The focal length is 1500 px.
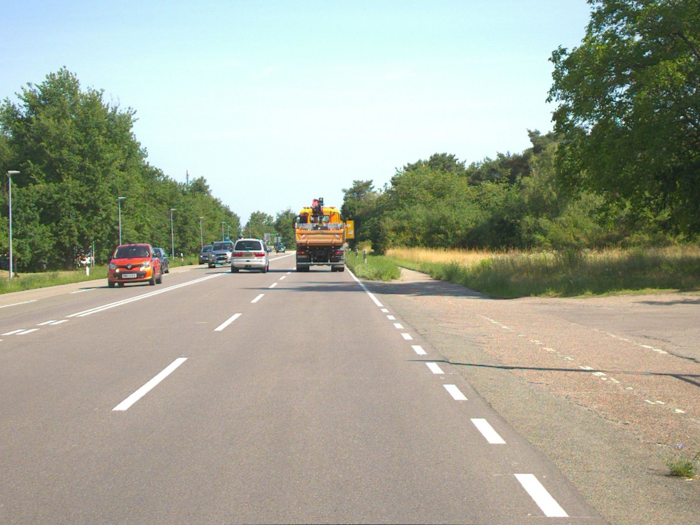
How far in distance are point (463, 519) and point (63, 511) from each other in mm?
2247

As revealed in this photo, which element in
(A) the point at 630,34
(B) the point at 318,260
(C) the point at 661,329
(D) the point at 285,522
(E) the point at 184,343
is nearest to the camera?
(D) the point at 285,522

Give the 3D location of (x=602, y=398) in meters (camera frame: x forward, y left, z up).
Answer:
(15.25, -2.57, -1.37)

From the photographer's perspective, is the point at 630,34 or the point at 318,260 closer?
the point at 630,34

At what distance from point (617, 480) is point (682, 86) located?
3374 centimetres

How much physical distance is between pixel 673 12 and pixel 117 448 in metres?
34.5

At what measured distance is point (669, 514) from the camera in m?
8.54

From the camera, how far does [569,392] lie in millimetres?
15761

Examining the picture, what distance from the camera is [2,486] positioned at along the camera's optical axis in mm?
9260

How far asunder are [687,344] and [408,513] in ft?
51.6

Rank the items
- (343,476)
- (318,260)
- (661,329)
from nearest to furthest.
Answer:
1. (343,476)
2. (661,329)
3. (318,260)

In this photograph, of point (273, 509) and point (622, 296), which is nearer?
point (273, 509)

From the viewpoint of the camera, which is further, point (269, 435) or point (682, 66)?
point (682, 66)

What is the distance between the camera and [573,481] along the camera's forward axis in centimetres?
961

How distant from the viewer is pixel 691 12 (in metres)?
42.0

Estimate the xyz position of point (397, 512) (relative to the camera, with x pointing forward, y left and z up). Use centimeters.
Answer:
(842, -27, -139)

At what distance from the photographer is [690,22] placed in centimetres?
4170

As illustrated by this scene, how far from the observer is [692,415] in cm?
1380

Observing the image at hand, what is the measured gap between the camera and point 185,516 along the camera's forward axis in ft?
27.0

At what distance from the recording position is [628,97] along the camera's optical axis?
46.3m

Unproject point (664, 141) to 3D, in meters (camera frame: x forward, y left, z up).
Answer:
(41.88, -8.78, 3.37)

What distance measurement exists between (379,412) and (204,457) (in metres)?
3.03

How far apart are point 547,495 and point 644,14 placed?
36879 millimetres
